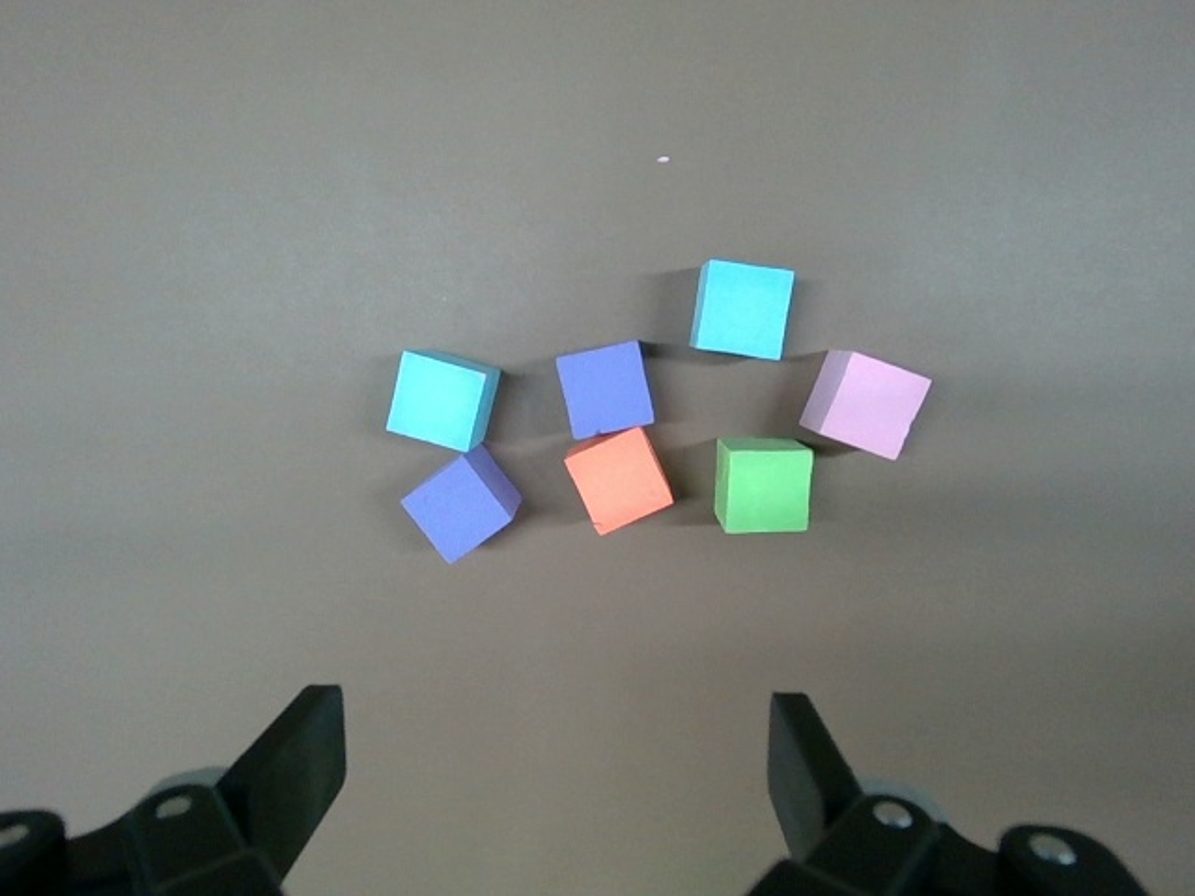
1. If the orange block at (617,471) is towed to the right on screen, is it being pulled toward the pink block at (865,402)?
Yes.
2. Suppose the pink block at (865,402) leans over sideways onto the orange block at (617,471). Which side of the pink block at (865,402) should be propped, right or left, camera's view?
Left.
